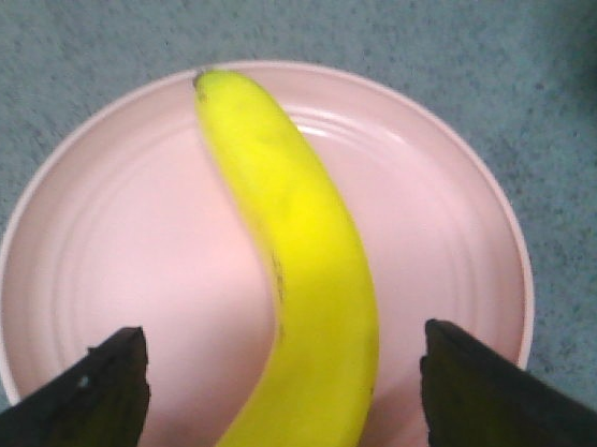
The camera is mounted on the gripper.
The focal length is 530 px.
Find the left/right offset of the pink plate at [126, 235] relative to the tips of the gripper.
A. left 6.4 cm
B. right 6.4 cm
A
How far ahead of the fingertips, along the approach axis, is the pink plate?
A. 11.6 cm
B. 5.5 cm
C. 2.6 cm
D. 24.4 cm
A
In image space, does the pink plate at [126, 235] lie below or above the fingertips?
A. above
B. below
A
